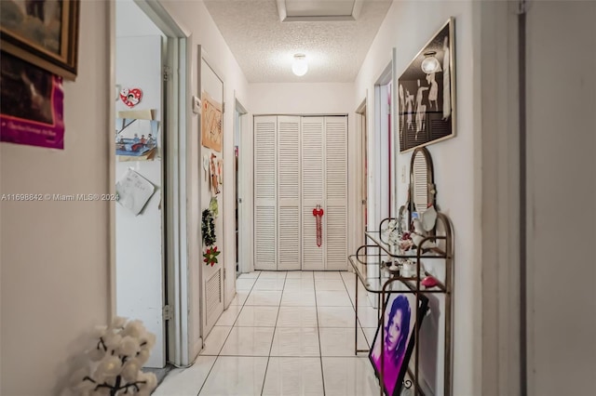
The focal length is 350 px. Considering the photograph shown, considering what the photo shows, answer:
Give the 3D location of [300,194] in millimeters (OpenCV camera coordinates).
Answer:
(32, -45, 4844)

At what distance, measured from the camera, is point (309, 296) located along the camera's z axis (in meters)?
3.78

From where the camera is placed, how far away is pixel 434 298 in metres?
1.77

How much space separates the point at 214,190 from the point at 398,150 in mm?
1503

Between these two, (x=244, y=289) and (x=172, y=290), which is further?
(x=244, y=289)

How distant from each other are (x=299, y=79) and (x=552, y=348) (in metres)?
4.09

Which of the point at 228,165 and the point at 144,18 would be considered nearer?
the point at 144,18

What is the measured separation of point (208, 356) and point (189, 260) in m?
0.71

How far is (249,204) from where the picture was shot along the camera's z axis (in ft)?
15.7

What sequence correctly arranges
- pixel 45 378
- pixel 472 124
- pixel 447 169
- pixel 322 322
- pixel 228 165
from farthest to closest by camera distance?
pixel 228 165
pixel 322 322
pixel 447 169
pixel 472 124
pixel 45 378

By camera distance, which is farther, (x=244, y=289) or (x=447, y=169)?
(x=244, y=289)

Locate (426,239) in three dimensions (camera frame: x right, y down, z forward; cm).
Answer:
(58, 19, 159)

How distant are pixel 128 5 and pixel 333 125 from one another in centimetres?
313

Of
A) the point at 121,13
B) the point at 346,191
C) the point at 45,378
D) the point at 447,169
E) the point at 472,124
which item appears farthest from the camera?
the point at 346,191

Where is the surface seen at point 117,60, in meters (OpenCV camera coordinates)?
(-1.13, -0.87, 2.21)

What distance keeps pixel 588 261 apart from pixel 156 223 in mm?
2141

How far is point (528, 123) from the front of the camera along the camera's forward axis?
133cm

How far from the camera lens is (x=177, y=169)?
226cm

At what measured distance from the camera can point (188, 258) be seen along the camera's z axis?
2285 mm

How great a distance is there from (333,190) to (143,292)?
3.07m

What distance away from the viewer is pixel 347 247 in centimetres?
484

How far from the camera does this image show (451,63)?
1527mm

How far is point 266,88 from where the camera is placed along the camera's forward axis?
4.78 meters
